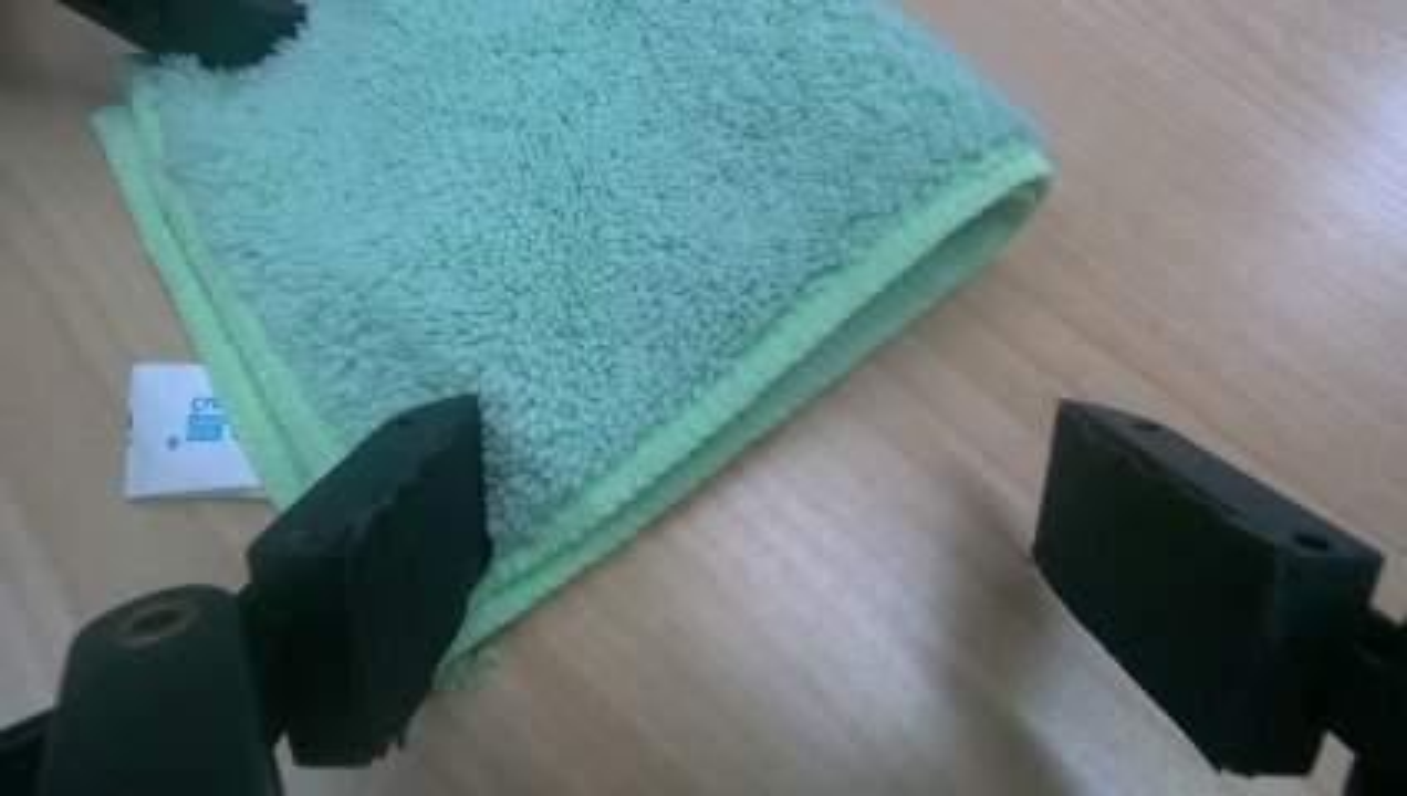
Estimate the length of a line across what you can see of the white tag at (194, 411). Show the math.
Physical span ≈ 1.9 cm
Endpoints: (194, 366), (194, 495)
Apparent span = 495 - 366 = 129 px
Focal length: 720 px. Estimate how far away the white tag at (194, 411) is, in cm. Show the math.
Depth = focal length · physical span / apparent span = 720 · 1.9 / 129 = 10.6 cm
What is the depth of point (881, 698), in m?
0.10
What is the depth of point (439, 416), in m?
0.08
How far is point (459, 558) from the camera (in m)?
0.08
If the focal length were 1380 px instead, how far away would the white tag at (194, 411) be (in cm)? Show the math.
Depth = focal length · physical span / apparent span = 1380 · 1.9 / 129 = 20.3 cm
